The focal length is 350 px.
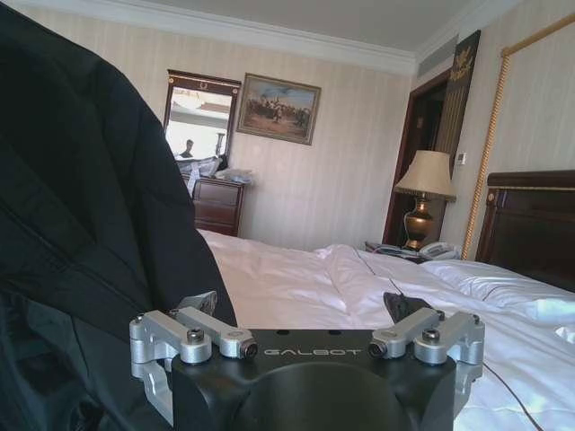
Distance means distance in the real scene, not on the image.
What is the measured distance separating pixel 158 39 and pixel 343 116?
2.089 meters

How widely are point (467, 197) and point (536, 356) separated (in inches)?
77.30

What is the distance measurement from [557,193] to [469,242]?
2.466 ft

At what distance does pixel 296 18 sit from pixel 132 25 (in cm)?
168.9

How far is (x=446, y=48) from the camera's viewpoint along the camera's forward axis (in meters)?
3.087

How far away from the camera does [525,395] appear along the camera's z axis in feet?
1.816

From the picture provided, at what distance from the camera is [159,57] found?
3.632 m

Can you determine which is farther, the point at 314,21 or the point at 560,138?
the point at 314,21

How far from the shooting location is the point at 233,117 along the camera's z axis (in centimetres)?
369.7

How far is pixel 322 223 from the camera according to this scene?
390.6 centimetres

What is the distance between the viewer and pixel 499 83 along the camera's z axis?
7.404 feet

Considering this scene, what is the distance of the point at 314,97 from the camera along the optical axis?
12.305 ft

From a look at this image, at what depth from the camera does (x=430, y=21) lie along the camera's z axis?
9.993 ft

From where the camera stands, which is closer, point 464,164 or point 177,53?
point 464,164

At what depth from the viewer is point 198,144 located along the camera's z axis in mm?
3691

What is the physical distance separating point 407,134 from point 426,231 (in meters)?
1.558

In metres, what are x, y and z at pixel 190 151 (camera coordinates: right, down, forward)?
(-0.977, -0.698, 3.692)

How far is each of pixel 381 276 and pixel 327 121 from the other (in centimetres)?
278.4

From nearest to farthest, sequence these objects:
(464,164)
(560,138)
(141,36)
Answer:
(560,138) → (464,164) → (141,36)

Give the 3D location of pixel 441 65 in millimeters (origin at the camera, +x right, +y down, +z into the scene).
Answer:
(1426, -1375, 3140)

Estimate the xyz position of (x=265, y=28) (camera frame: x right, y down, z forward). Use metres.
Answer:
(-0.183, -1.975, 3.641)

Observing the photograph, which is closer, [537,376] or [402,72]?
[537,376]

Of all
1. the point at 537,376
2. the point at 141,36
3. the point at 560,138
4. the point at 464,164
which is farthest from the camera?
the point at 141,36
